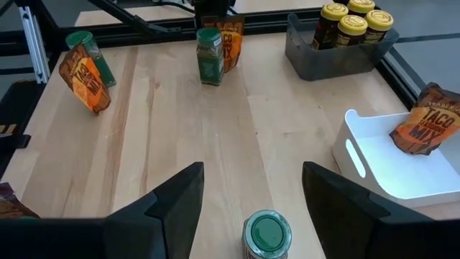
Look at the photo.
Is this statement false or true: the green-lidded jar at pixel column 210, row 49 is not to the right of the taco packet at pixel column 79, row 72? False
From the camera's angle, does the green-lidded jar head right if it's pushed at the taco packet at pixel column 79, row 72? No
